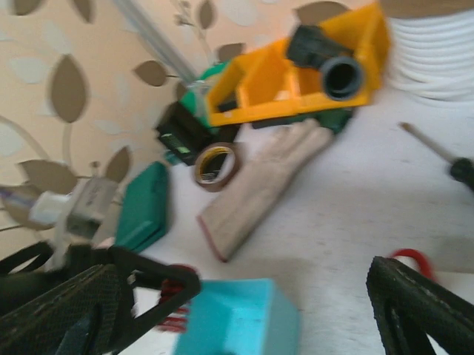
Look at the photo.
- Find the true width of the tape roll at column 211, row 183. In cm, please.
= 10
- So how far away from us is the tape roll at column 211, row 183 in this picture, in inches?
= 21
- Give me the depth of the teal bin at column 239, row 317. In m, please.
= 0.34
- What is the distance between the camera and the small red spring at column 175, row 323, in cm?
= 24
